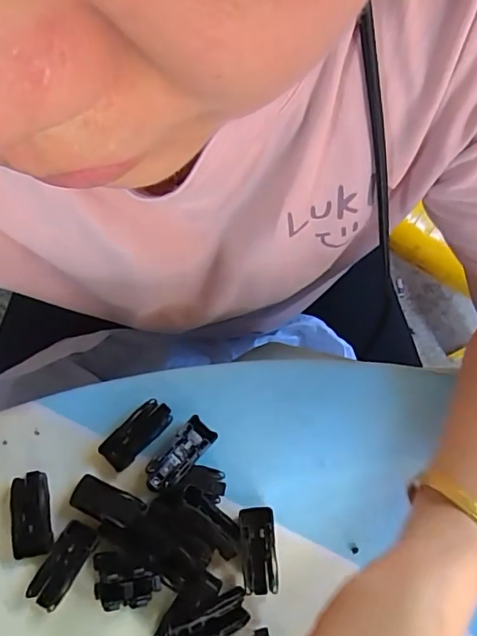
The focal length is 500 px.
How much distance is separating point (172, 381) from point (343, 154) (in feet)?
0.573

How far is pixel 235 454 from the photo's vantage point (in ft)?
1.031

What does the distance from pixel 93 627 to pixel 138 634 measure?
1.04 inches

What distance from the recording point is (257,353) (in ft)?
1.316

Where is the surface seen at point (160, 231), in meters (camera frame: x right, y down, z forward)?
(-0.046, -0.050, 0.291)

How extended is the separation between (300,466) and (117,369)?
321mm

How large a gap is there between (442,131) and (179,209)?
0.137 m

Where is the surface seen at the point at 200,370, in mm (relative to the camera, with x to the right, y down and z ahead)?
(-25, 35, 328)

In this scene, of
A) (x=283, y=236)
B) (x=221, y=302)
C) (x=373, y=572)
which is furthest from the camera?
(x=221, y=302)

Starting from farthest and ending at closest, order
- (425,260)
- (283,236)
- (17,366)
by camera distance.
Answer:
(425,260) → (17,366) → (283,236)

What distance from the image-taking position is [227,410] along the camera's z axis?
321 mm

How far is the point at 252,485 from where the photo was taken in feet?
1.023

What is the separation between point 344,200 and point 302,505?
0.186 meters

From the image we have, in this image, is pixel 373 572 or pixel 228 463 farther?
pixel 228 463

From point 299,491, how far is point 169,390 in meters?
0.104

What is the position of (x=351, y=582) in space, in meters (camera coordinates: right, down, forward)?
(0.047, 0.109, 0.205)

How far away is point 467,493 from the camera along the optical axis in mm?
226

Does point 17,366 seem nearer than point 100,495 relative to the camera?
No

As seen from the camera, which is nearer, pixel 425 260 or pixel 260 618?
pixel 260 618

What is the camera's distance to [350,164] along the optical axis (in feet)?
0.799

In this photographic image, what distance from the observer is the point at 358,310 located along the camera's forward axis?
2.094ft

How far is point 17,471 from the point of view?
31.3cm

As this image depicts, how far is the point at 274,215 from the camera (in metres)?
0.263
